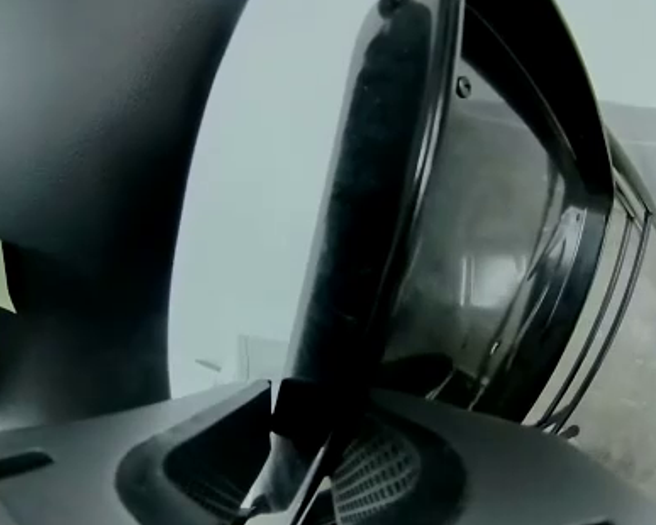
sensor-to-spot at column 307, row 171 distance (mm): 650
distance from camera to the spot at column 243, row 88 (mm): 504
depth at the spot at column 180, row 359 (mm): 831
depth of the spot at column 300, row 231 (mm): 726
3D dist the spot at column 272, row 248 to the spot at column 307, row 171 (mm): 240
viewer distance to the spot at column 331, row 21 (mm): 478
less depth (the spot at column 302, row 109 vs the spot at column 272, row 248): spot at column 302, row 109
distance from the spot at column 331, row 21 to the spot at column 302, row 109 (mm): 236
